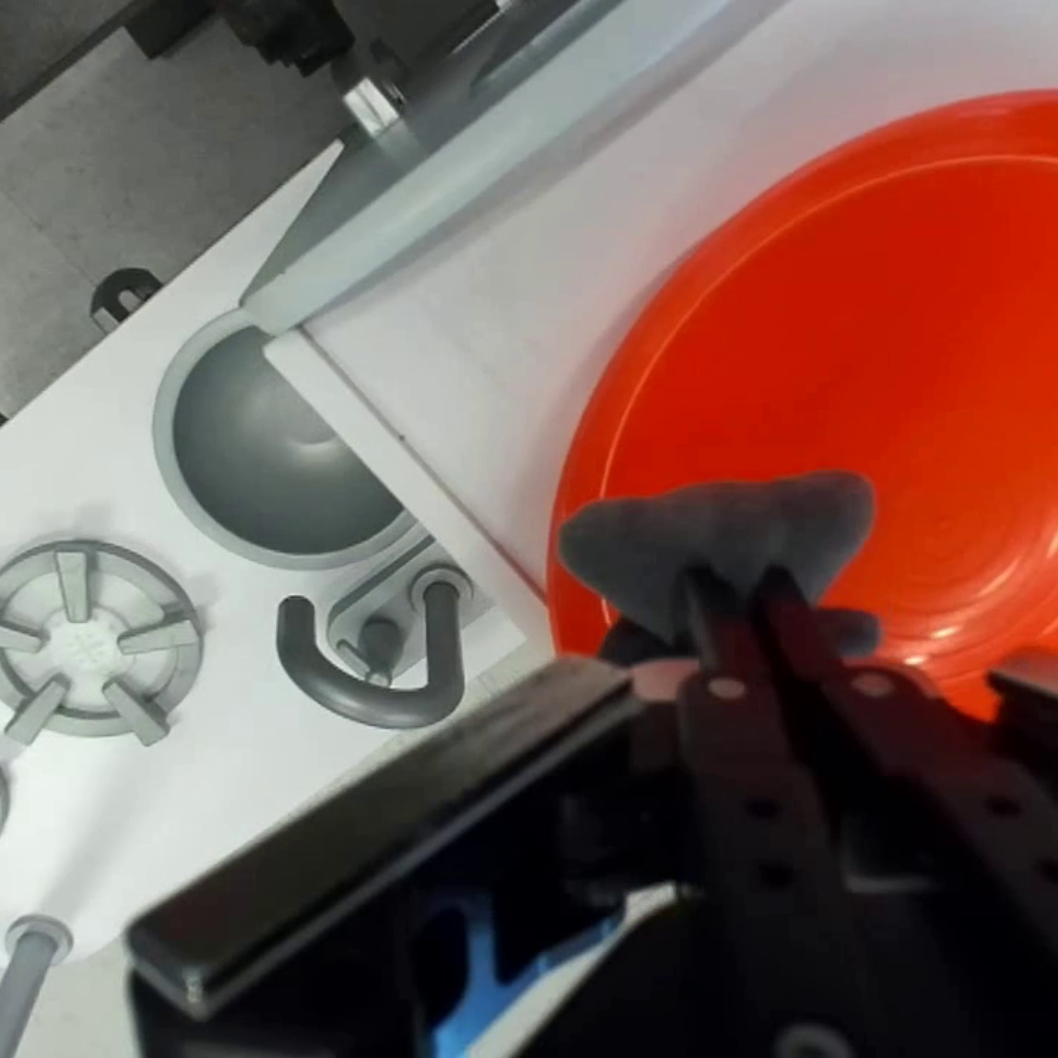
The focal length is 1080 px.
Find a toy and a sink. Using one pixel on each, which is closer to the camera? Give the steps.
Toy: at (713, 531), depth ~ 17.3 cm
Sink: at (279, 432), depth ~ 64.7 cm
Comparison: 17.3 < 64.7
Answer: toy
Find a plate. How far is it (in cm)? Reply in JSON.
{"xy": [985, 324], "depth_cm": 22.9}
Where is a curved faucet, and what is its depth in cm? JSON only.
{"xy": [375, 691], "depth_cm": 51.2}
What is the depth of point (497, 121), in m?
0.174
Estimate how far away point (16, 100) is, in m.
0.305
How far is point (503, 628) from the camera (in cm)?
67.1
